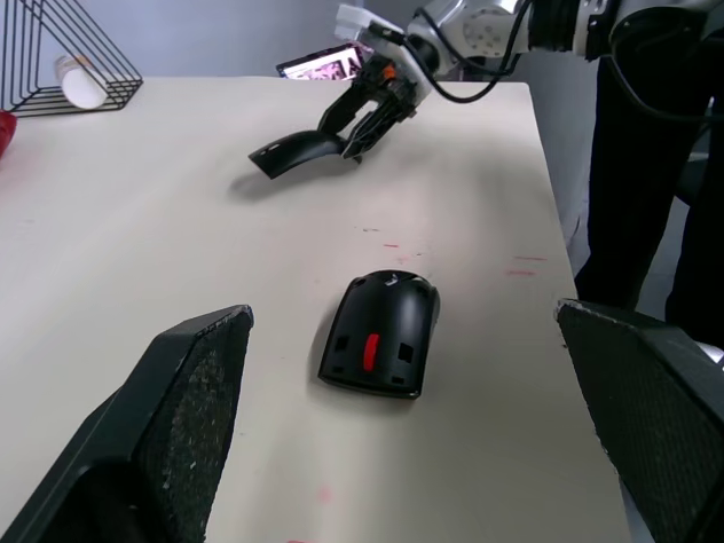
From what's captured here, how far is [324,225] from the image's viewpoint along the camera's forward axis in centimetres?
39.3

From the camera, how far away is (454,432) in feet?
0.74

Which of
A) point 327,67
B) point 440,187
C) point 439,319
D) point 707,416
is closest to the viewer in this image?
point 707,416

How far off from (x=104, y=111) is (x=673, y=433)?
33.53 inches

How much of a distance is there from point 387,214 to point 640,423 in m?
0.34

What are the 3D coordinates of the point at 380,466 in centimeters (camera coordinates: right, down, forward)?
(0.9, 9.3, 21.5)

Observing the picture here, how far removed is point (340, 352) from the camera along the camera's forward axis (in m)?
0.24

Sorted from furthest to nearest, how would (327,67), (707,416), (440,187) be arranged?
(327,67), (440,187), (707,416)

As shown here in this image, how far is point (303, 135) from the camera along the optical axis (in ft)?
1.49

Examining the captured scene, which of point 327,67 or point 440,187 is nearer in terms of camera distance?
point 440,187

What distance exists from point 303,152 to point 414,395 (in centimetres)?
29.2

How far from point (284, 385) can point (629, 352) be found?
21.0 centimetres

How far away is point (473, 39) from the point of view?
42.1cm

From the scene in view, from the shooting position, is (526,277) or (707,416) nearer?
(707,416)

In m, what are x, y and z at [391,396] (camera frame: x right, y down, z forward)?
(0.016, 0.067, 0.242)

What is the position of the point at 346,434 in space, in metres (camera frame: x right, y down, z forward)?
(-0.008, 0.083, 0.230)

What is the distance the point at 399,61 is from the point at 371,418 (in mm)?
341

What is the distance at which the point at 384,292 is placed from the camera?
0.27 meters

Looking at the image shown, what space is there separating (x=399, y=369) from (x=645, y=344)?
17.2cm

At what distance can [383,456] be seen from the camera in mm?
219

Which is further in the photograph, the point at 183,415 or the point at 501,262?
the point at 501,262

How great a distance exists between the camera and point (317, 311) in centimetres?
30.9

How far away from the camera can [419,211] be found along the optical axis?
0.40m
